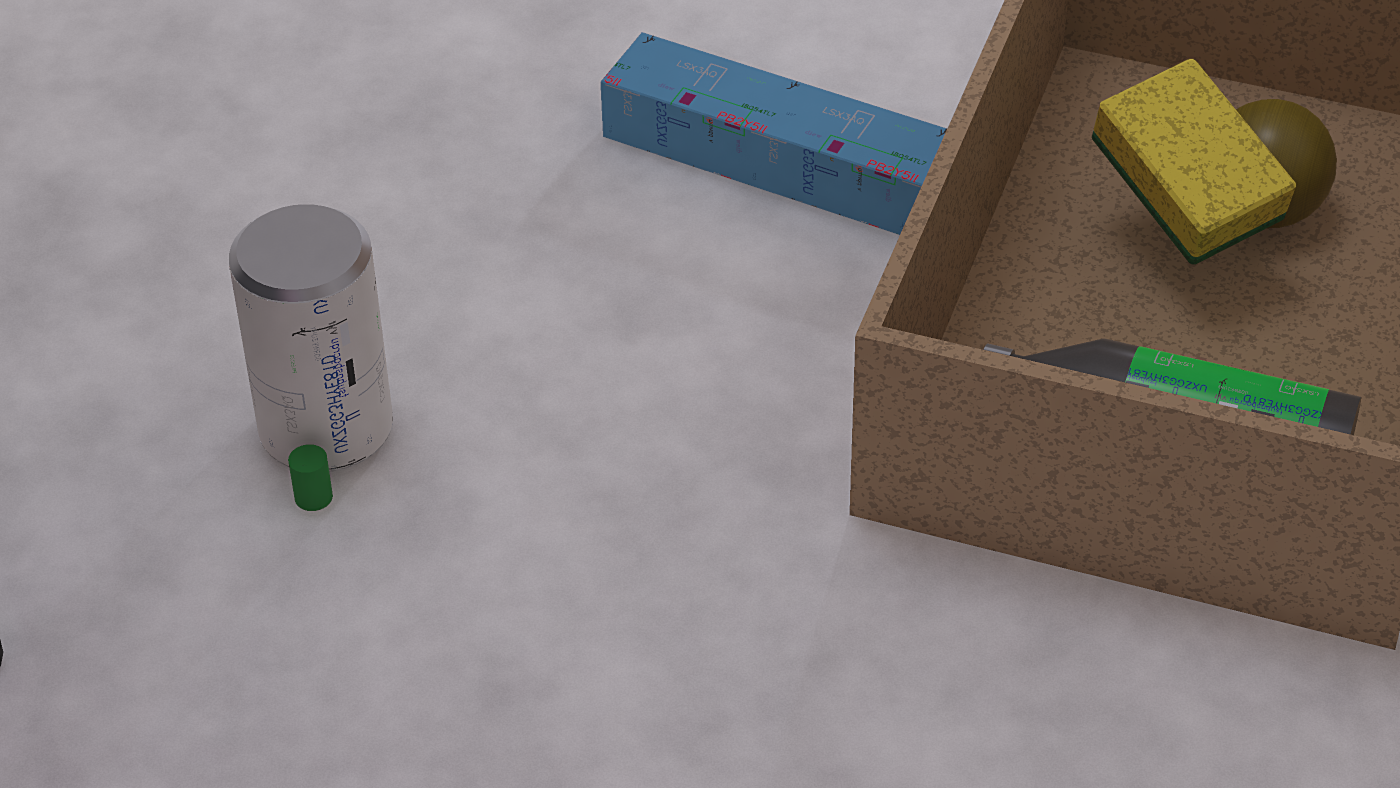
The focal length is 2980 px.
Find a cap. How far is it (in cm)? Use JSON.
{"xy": [310, 477], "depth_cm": 141.0}
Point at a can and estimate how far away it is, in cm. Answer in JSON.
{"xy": [312, 333], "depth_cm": 137.3}
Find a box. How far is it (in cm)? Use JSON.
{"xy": [768, 131], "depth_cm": 155.6}
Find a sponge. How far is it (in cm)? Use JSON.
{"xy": [1193, 161], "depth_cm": 147.4}
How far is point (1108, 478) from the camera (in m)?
1.343
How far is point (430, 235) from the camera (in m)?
1.562
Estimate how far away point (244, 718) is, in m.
1.340
